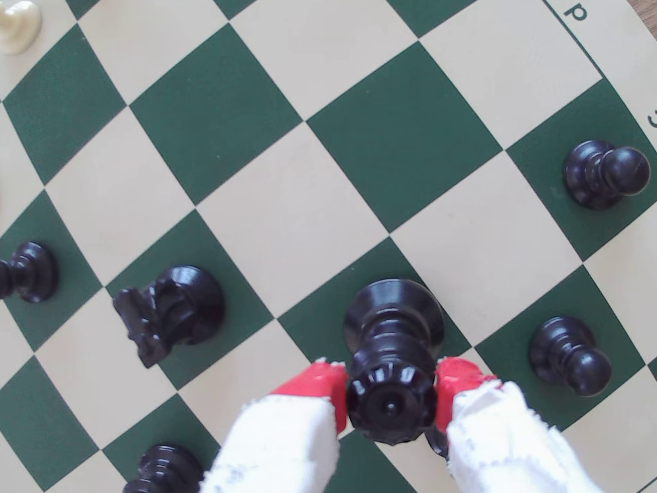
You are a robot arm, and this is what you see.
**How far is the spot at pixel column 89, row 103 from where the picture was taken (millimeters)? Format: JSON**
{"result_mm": 161}

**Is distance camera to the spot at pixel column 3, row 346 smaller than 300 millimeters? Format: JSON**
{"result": true}

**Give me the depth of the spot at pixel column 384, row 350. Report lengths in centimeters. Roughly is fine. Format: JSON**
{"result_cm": 12}

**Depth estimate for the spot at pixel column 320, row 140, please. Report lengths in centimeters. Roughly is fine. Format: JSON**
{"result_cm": 15}

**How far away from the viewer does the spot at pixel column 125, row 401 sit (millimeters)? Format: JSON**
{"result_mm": 164}

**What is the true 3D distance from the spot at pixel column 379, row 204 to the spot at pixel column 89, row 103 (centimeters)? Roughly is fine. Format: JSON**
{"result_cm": 9}

